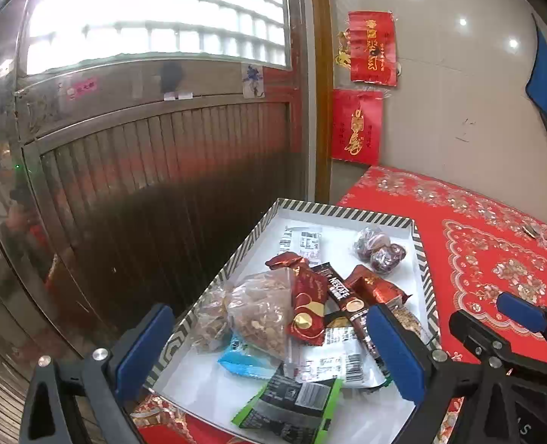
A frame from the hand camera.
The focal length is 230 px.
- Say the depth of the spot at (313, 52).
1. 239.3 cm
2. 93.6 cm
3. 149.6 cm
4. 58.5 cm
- 4. 58.5 cm
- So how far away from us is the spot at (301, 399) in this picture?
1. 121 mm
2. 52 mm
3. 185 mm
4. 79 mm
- 1. 121 mm
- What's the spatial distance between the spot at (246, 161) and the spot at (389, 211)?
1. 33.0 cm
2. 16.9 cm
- 1. 33.0 cm
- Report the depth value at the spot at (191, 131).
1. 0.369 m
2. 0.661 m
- 1. 0.369 m
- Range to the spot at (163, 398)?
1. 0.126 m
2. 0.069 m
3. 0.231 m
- 1. 0.126 m
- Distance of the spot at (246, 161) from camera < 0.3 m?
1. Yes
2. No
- 2. No
